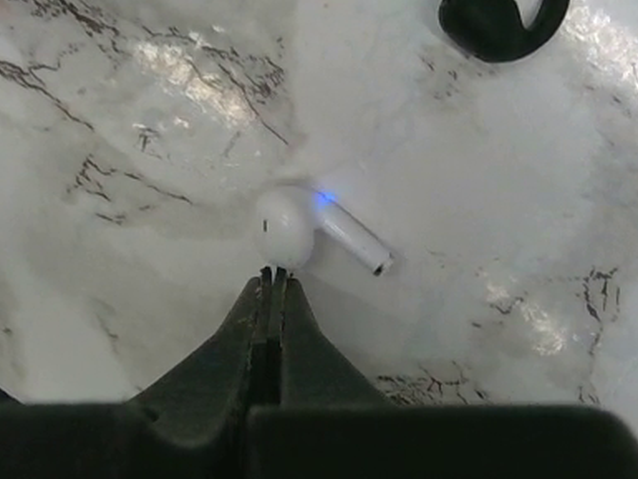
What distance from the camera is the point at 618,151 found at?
13.8 cm

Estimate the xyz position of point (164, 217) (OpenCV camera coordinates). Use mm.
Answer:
(-37, -5, 155)

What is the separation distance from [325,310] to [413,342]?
0.074 ft

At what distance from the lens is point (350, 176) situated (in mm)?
146

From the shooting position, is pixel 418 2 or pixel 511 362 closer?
pixel 418 2

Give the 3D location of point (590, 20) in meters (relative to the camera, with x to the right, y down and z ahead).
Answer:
(0.055, -0.044, 0.129)

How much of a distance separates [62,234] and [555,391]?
127 millimetres

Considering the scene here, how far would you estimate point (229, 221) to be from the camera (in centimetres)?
15.3

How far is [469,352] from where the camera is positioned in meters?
0.158

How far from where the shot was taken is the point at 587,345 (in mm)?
154

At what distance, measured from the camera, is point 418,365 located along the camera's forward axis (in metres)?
0.161

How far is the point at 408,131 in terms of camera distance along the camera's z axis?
0.141 m

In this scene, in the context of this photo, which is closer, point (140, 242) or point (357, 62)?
point (357, 62)

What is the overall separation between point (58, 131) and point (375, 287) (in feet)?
0.273

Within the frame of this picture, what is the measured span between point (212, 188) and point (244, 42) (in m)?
0.034

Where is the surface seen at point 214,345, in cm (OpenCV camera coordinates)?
(-1.7, 1.7, 10.3)

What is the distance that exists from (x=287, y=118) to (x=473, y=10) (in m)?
0.046

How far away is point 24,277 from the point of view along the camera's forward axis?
16.5cm

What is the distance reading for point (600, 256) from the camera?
146mm

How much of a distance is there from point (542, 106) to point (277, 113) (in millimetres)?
57
